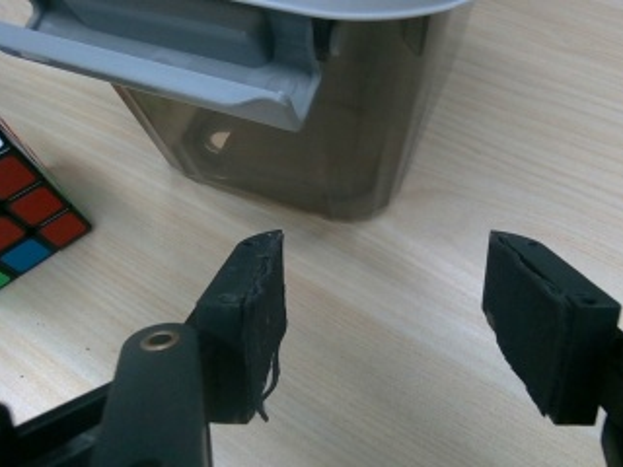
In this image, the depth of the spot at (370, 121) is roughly 13.5cm.
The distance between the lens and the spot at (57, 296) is 19.5cm.
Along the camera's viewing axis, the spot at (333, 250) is 19.8cm out.
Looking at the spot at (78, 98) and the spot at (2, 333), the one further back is the spot at (78, 98).
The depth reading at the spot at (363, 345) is 17.3cm.
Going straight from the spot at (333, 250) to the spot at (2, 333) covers 14.4cm.
